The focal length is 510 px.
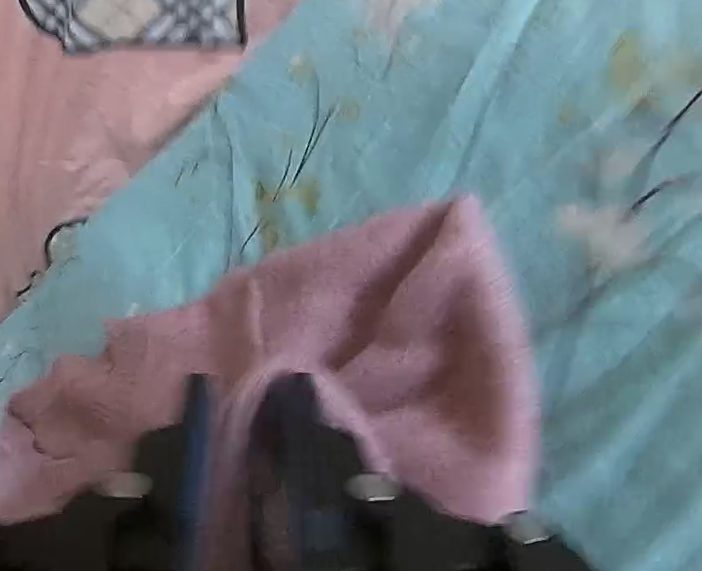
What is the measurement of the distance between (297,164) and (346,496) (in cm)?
17.6

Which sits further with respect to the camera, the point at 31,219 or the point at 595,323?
the point at 31,219

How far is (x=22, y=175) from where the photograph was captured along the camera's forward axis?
1.186 feet

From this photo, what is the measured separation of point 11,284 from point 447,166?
0.48 m

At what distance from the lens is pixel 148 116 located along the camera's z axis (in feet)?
1.16

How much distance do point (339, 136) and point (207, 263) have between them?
10.5 cm

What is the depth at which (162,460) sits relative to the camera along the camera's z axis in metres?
0.08

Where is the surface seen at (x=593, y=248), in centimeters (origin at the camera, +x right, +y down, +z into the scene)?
(6.7, -0.9, 12.7)

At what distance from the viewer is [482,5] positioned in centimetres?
17.7

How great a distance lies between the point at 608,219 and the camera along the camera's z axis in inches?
4.95

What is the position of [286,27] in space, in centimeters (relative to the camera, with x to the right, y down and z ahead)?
(-3.4, -15.5, 27.8)

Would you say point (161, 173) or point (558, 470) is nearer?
point (558, 470)

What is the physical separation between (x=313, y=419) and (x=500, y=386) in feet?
0.16

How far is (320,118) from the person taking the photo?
22.8cm

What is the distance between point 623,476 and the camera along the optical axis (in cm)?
10.0

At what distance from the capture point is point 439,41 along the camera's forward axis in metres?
0.19

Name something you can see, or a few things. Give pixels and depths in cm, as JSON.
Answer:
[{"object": "blue sheet", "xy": [623, 126], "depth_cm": 12.7}]

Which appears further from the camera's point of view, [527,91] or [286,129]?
[286,129]
